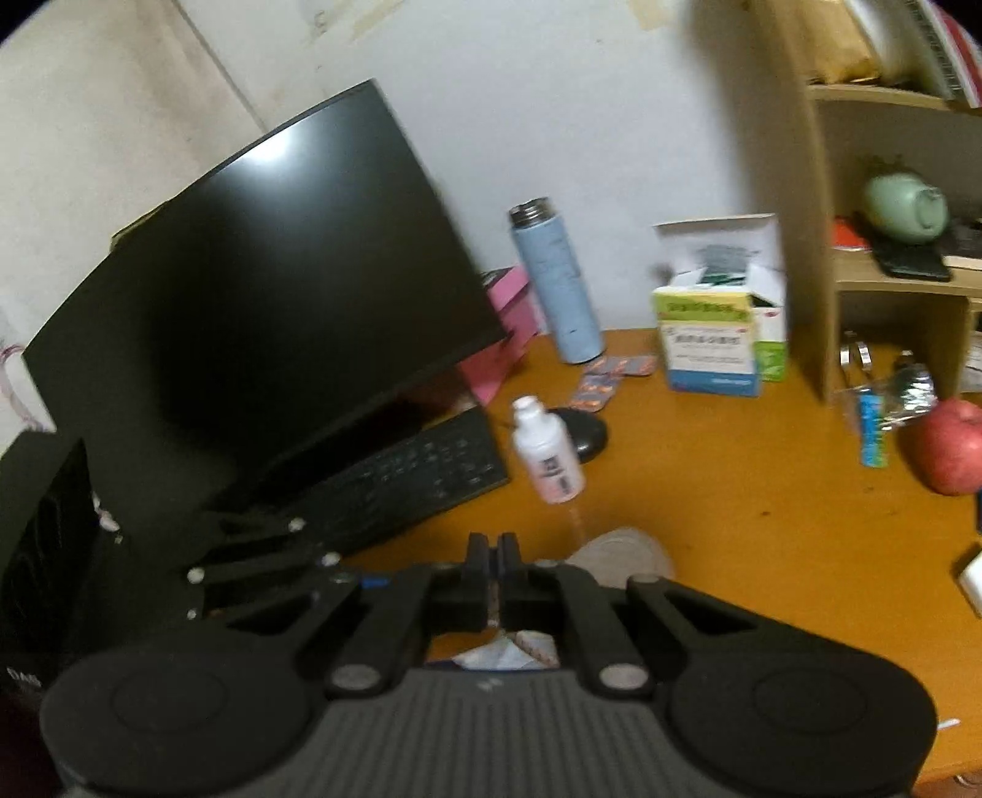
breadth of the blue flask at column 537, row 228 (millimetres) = 59
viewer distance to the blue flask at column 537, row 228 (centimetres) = 49
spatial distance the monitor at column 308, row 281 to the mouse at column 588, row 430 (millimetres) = 325
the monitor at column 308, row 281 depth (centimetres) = 43
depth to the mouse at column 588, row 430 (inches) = 18
